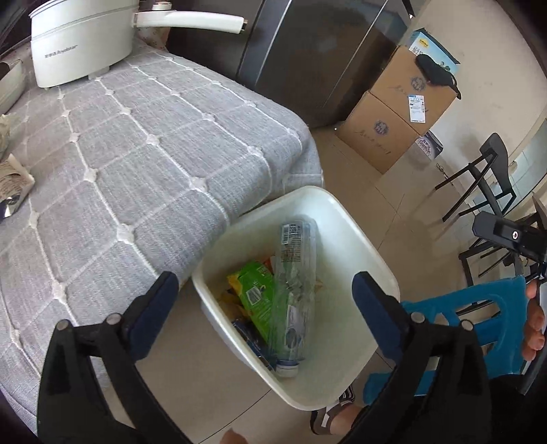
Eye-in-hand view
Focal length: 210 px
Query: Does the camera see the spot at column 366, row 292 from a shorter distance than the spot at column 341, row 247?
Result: Yes
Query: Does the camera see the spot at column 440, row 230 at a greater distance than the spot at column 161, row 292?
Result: Yes
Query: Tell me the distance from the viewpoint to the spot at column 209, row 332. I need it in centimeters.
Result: 36.8
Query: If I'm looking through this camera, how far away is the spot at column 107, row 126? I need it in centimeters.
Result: 16.6
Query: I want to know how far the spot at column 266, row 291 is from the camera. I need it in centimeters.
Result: 33.7
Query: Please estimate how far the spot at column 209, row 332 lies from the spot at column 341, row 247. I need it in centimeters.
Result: 30.3
